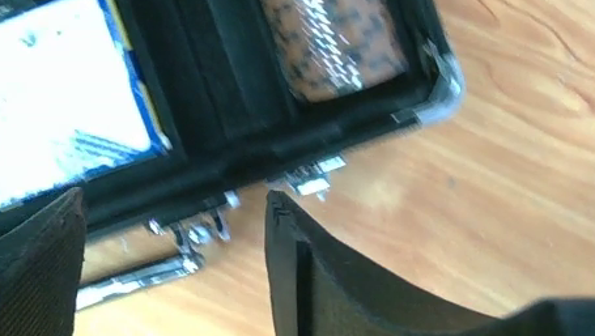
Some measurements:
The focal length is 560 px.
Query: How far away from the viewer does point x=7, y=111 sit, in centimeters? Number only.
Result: 19
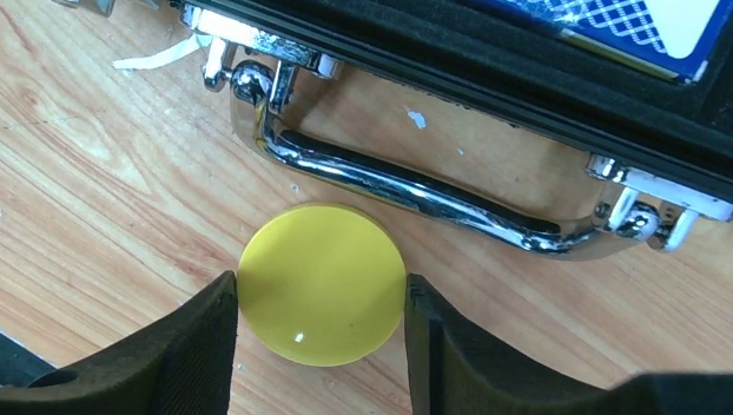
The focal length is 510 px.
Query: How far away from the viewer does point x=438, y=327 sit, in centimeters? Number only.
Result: 10
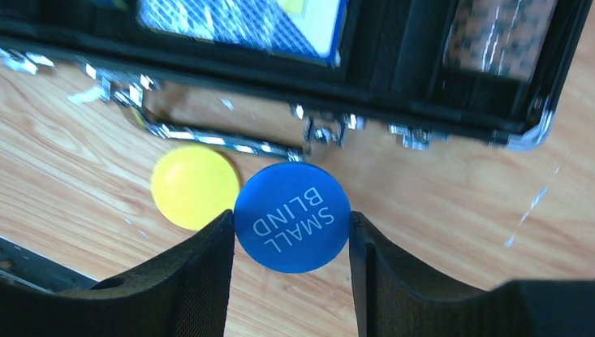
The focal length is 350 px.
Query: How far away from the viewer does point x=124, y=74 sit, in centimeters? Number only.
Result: 16
